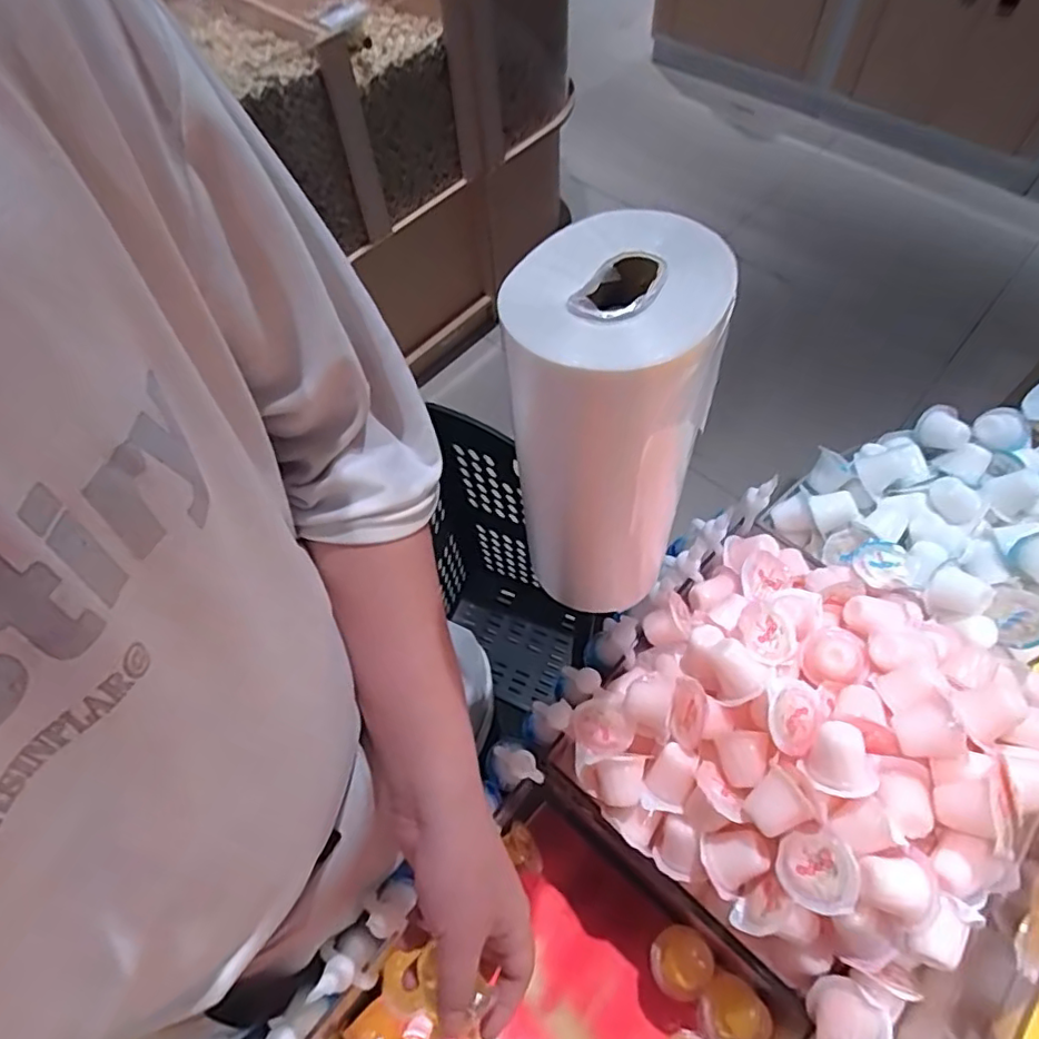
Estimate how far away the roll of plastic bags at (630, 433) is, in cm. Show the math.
Edges: (658, 210), (566, 607)
Actual size: about 24.4 cm
Apparent size = sqrt((658 - 566)^2 + (607 - 210)^2) = 408 px
Focal length: about 650 px
Distance from the camera = focal length * actual size / apparent size = 650 * 24.4 / 408 = 38.9 cm
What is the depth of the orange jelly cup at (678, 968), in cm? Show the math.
Edges: (682, 925), (682, 1002)
Actual size: about 5.9 cm
Apparent size = 1002 - 925 = 77 px
Distance from the camera = focal length * actual size / apparent size = 650 * 5.9 / 77 = 49.8 cm
